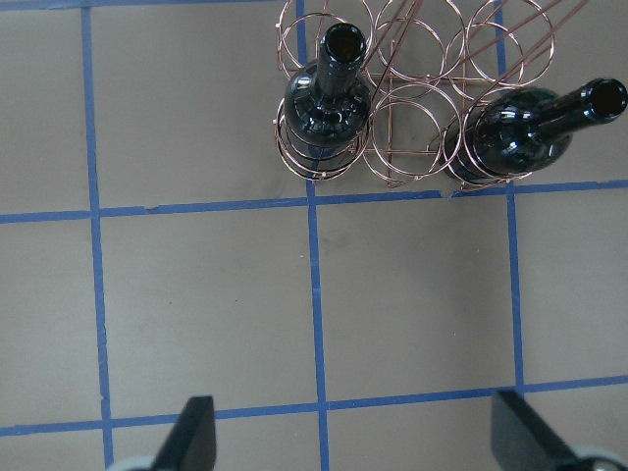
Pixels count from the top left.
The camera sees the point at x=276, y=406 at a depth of 21 inches.
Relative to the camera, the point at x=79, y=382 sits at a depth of 20 inches.
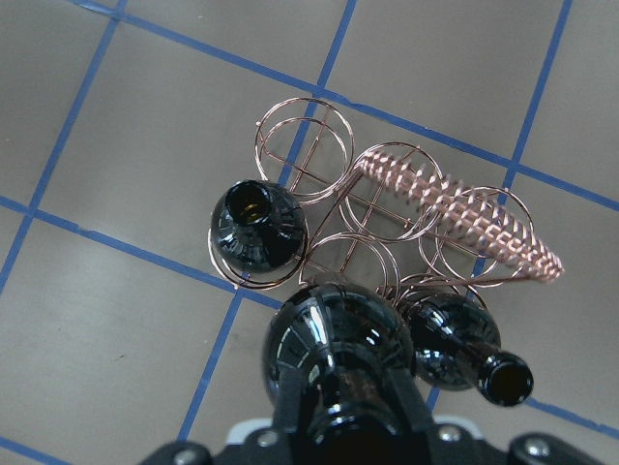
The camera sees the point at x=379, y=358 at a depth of 7 inches.
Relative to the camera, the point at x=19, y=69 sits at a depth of 19 inches.
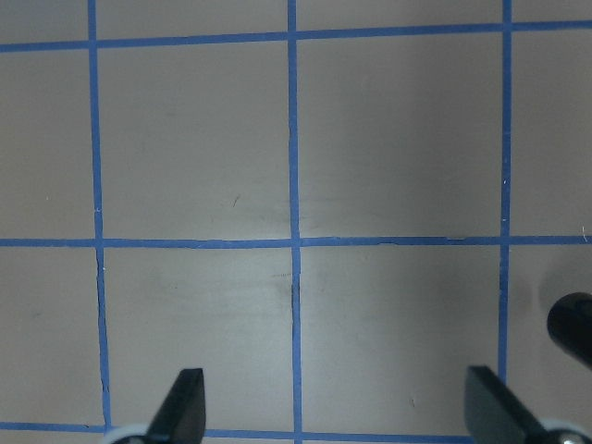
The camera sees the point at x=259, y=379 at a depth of 21 inches.
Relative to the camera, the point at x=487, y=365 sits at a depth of 20 inches.
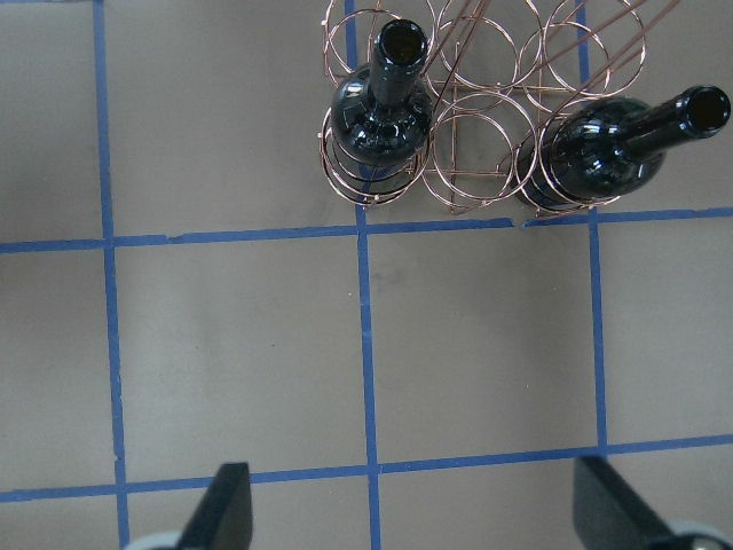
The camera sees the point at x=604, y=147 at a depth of 15 inches.
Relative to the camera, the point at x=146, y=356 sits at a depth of 20 inches.
